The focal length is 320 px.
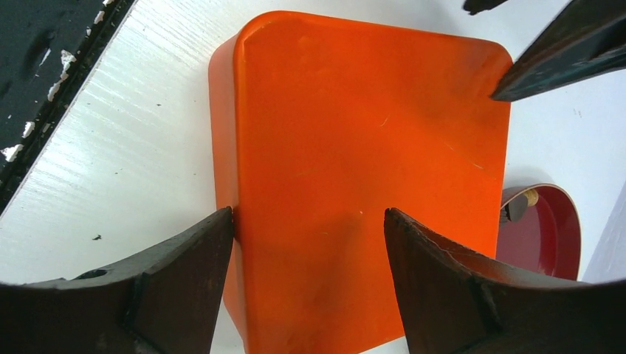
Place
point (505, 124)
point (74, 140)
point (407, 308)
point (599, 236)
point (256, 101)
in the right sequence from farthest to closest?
point (599, 236)
point (505, 124)
point (74, 140)
point (256, 101)
point (407, 308)

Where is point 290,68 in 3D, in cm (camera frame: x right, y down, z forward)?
(-0.9, -4.8, 13.8)

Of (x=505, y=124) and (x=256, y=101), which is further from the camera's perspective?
(x=505, y=124)

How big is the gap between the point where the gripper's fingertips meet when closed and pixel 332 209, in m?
0.017

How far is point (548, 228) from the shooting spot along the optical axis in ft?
1.386

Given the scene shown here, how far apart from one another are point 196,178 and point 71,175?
6.0cm

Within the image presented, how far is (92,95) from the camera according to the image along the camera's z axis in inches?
6.12

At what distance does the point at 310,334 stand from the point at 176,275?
0.106 metres

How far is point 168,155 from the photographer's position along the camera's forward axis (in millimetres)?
177

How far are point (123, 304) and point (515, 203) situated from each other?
0.370 m

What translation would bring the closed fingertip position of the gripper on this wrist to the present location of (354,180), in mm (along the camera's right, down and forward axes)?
(24, -16, 16)

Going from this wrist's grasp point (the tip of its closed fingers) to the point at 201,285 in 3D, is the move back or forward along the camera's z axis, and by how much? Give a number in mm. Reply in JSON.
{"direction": "back", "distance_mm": 46}

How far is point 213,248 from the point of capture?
0.116 metres

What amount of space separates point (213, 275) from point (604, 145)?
0.601 meters

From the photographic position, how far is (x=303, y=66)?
0.140 m

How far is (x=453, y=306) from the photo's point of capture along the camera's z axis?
7.6 centimetres

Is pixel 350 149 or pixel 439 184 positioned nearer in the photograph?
pixel 350 149

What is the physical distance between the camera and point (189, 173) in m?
0.185

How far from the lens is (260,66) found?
13.2 cm

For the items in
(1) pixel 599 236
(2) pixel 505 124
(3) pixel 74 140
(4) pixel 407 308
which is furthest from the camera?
(1) pixel 599 236

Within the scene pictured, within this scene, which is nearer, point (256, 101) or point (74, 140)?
point (256, 101)

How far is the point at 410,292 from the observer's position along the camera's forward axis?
10.9 centimetres

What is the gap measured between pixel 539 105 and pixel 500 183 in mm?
209

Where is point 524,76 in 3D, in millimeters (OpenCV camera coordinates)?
(93, -45, 139)

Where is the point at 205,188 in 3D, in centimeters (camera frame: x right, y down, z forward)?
(-6.3, 0.6, 19.1)

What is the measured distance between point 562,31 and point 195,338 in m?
0.167

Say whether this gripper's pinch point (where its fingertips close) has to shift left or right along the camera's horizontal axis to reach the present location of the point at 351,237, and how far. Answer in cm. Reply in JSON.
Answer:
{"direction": "right", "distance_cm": 2.3}
